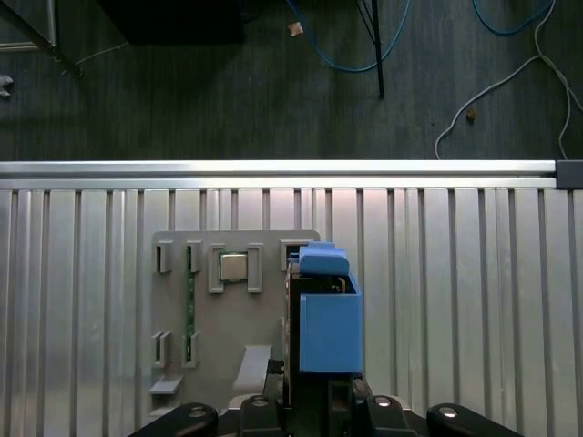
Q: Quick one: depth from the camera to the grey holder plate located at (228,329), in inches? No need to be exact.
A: 17 inches
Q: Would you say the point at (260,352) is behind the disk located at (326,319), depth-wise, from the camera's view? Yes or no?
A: yes
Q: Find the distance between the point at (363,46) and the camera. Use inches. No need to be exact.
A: 52 inches
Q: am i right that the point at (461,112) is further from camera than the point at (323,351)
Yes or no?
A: yes
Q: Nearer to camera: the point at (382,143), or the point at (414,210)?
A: the point at (414,210)
